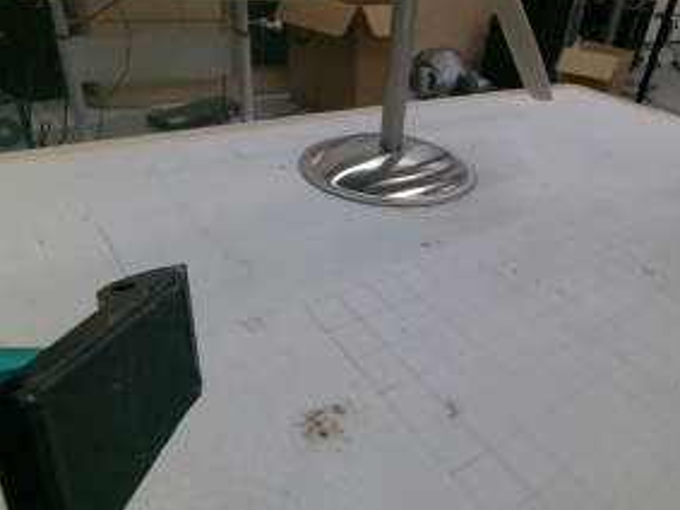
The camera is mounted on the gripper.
Pixel <303, 54> or pixel <306, 470>, farther from camera?
=> Pixel <303, 54>
Distance of pixel <585, 56> from the lens?
=> About 249.4 cm
Judging by depth only, is pixel <10, 229> nearer to the viewer than pixel <332, 143>? (yes/no)
=> Yes
Between pixel <332, 143> and pixel <303, 54>, how far is it?
=> About 223.2 cm
Estimate the distance that separates pixel <585, 56> and pixel <306, 470>.
=> About 281.8 cm
What's the z-distance of pixel <378, 362> from the camera?
=> About 25.0 cm
Tell me the distance from the camera to pixel <378, 61>.
=> About 224.8 cm
